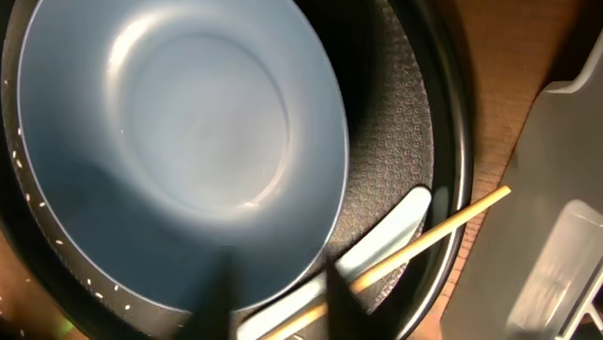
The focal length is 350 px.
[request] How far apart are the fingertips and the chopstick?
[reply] 11 centimetres
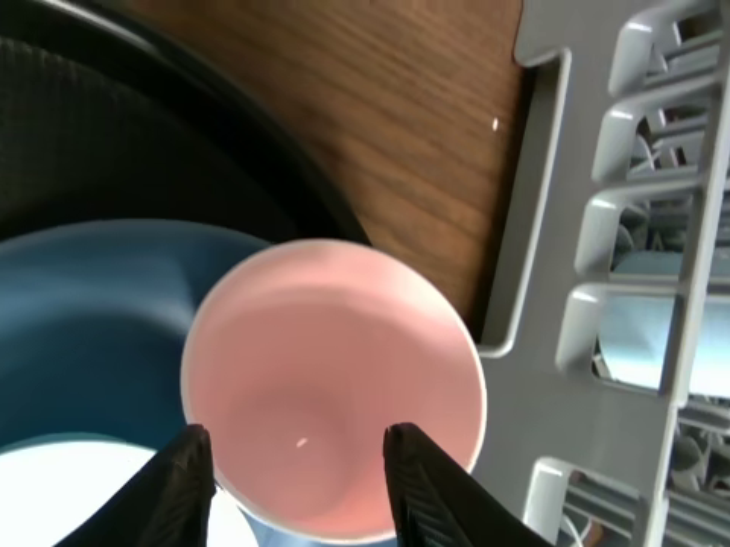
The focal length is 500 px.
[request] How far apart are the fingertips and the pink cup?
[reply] 6 centimetres
